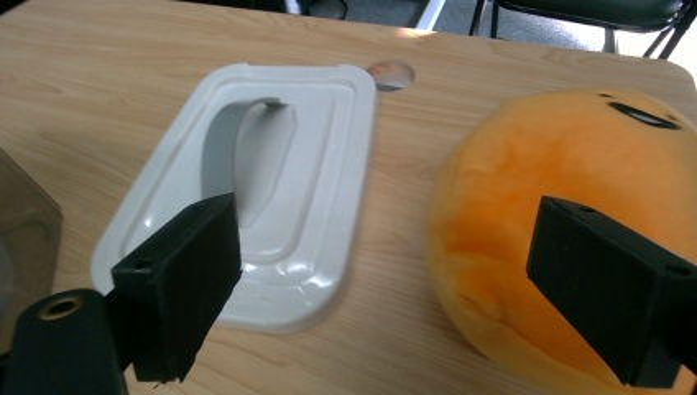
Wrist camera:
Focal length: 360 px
Depth of the white lid at pixel (265, 183) from the viewer? No need to be exact. 255 millimetres
What's the depth of point (160, 51) in this frame? No need to be exact. 395 millimetres
Along the viewing direction, how far away is the orange plush toy at pixel (495, 185)? No need to be exact. 143 millimetres
camera distance: point (221, 293) less than point (316, 163)? Reply YES or NO. YES
How far into the scene is point (540, 277), counting from the camera? No need to be exact. 94 millimetres
